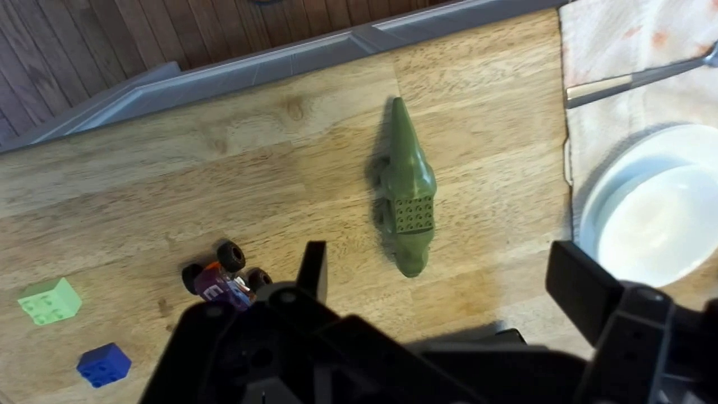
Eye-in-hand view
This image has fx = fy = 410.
Tell me if the spot at [197, 42] is farther away than the butcher-block table at [253, 184]. yes
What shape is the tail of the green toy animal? Long and tapering to a point
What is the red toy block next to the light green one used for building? The toy block next to the light green one is blue, not red.
What depth would a depth sensor at the camera report for the spot at [432, 41] (m)? No need to be exact. Digits only. 0.33
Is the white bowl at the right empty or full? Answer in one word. Empty
Is the spot at [482, 147] farther from the camera than the green reptile toy at [412, 188]? yes
